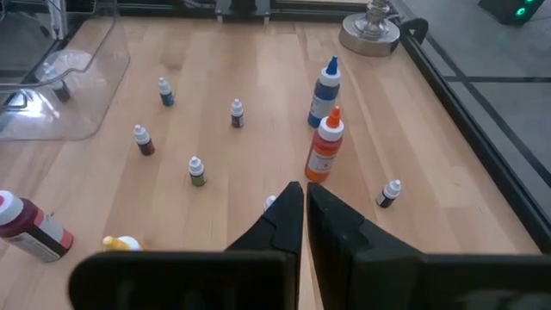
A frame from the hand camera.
- how far the tiny white-capped bottle near (389, 193) from gripper fingers
A. 27.0 cm
B. 4.1 cm
C. 7.7 cm
D. 14.4 cm
- A
- What is the distance between the camera and the small dark bottle near (142, 138)?
A. 57.6 cm
B. 36.9 cm
C. 23.7 cm
- B
- what sideways move puts the gripper in line with the small dark bottle near (142, 138)?
A. right: 18.6 cm
B. left: 18.6 cm
- B
- How far must you still advance to be level with the small white-capped bottle near (195, 168)?
A. 5.5 cm
B. 42.9 cm
C. 10.9 cm
D. 21.7 cm
- D
- The small white-capped bottle near (195, 168) - right of the hand or not?
A. Yes
B. No
- B
